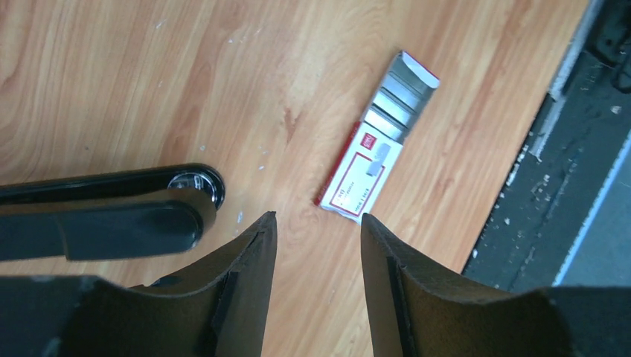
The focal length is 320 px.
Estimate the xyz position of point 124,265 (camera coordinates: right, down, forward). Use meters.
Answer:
(-0.129, 0.055, 0.209)

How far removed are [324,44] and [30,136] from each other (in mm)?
183

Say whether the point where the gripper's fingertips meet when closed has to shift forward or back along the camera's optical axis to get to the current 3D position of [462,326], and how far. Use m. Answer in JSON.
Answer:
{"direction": "back", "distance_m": 0.101}

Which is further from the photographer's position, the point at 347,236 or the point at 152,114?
the point at 347,236

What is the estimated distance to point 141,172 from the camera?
0.194 metres

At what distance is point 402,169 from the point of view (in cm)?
25.7

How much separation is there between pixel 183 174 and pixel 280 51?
100 millimetres

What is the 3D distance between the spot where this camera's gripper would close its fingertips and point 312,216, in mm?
93

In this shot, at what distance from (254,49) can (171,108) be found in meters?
0.064

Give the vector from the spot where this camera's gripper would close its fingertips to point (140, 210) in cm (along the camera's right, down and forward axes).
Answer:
(-8.0, -0.5, -0.6)

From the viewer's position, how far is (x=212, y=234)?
22.3 cm

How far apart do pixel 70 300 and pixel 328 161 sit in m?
0.208

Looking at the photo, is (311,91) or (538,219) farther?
(538,219)

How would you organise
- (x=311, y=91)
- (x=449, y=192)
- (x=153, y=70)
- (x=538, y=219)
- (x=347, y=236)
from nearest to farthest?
(x=153, y=70) < (x=311, y=91) < (x=347, y=236) < (x=449, y=192) < (x=538, y=219)

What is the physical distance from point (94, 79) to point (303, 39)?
0.127 metres

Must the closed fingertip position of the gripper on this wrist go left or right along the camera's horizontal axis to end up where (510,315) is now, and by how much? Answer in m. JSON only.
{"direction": "right", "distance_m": 0.024}

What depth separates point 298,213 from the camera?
9.39 inches

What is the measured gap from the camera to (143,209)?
0.144 metres

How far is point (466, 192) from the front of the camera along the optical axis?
28.2 centimetres

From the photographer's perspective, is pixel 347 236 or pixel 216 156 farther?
pixel 347 236

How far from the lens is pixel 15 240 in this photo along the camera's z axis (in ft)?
0.478

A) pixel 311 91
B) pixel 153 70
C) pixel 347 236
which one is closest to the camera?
pixel 153 70

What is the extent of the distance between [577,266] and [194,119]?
0.407m

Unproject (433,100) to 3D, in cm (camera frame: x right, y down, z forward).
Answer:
(8.8, -6.3, 25.1)

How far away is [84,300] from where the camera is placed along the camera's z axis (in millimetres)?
32

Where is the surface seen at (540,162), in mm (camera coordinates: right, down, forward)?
(204, -18, 297)

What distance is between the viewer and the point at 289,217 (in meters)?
0.237
